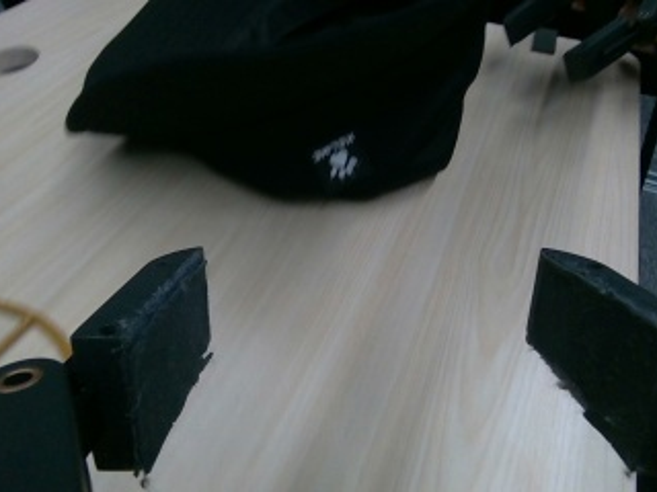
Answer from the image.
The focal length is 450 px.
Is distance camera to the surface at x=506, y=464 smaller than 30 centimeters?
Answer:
yes
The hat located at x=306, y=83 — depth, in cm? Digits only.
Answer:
25.6
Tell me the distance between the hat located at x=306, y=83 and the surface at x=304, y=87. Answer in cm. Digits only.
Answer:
0.3
